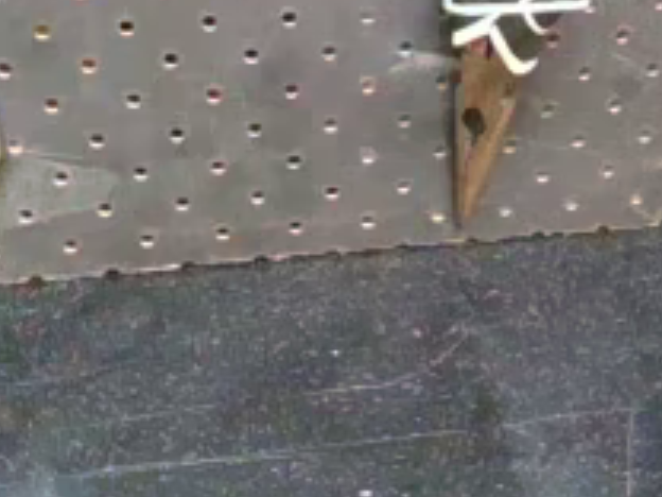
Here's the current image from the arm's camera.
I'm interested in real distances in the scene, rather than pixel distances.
Point <208, 106> lies at a distance from point <631, 453> of about 17.2 centimetres.
From the viewpoint of this photo, point <93, 180> is 35.3 centimetres away.
Straight-line distance, point <354, 189> to point <345, 218>: 1.2 centimetres.
Point <345, 218> lies at roughly 37.6 centimetres from the camera.
The nearer to the camera, of point <214, 422> and point <354, 189>, is point <214, 422>.
